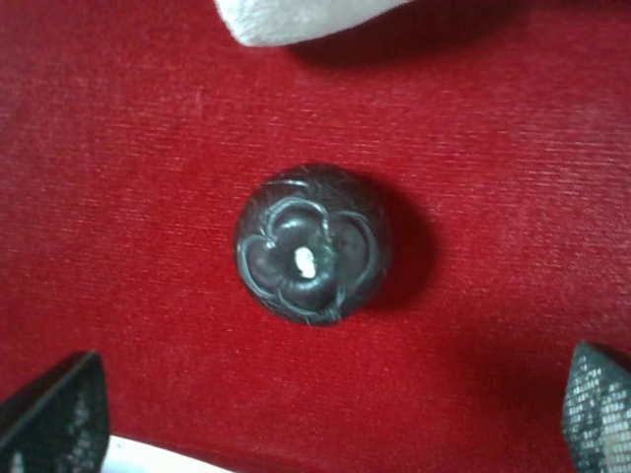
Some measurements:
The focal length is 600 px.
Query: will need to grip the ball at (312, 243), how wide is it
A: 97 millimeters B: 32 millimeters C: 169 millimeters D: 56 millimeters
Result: D
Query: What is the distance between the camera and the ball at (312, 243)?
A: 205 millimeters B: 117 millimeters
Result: A
